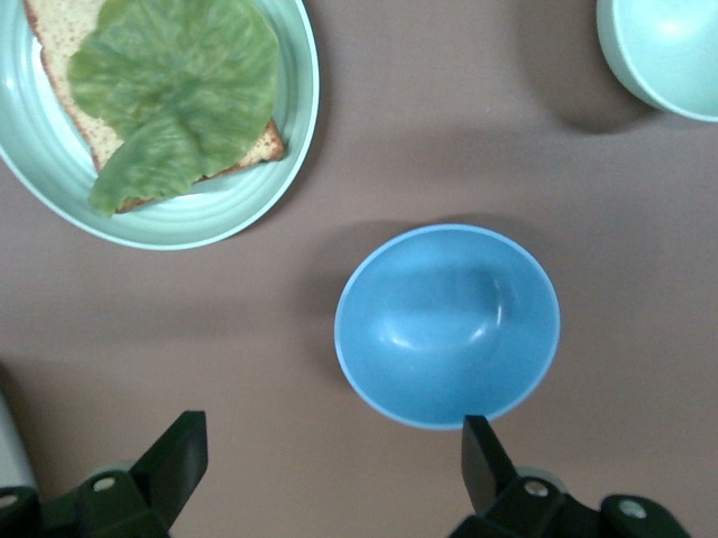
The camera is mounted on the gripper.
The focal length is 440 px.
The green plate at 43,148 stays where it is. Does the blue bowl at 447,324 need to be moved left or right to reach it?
Left
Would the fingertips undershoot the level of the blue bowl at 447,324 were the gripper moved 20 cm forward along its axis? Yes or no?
No
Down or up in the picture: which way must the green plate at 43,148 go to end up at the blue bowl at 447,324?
Down
